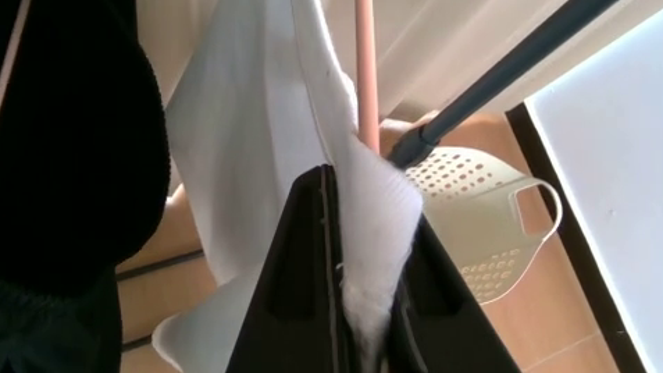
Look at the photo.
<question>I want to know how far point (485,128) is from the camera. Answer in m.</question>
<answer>1.537 m</answer>
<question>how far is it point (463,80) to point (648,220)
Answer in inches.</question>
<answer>24.3 in</answer>
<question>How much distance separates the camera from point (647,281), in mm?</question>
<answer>1243 mm</answer>
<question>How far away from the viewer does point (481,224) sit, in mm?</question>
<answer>1196 mm</answer>
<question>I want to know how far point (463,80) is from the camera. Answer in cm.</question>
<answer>115.7 cm</answer>
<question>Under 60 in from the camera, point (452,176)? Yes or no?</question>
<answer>yes</answer>
